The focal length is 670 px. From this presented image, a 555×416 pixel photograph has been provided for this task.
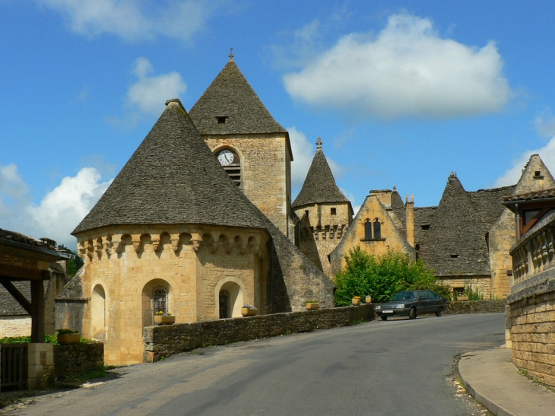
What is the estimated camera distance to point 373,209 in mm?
40656

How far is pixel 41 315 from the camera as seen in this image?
1335cm

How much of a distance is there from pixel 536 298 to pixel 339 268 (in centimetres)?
2959

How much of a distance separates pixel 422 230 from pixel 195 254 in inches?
971

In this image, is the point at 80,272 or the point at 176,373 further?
the point at 80,272

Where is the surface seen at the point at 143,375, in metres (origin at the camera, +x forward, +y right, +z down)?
(14.07, -2.83, 3.52)

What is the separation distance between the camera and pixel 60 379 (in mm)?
13633

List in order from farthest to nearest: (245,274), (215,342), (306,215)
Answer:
(306,215) → (245,274) → (215,342)

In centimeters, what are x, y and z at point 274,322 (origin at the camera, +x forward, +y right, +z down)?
(2167, -9, 373)

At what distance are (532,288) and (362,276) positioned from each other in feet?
80.5

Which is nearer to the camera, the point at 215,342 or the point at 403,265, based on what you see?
the point at 215,342

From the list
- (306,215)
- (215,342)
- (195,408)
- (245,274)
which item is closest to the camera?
(195,408)

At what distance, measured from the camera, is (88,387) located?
12.8 meters

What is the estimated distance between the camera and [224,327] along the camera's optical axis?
19.6 m

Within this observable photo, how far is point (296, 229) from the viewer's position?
38781 mm

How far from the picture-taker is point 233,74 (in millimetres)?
39844

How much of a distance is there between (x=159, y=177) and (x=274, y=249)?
6127 millimetres

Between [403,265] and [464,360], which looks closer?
[464,360]

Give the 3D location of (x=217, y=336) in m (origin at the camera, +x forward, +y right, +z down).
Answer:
(19.33, -1.73, 3.72)

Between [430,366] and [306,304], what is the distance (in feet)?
39.9

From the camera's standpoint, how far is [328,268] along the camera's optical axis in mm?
45406

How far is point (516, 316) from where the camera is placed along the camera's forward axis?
40.5 feet

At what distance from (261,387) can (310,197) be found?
3840cm
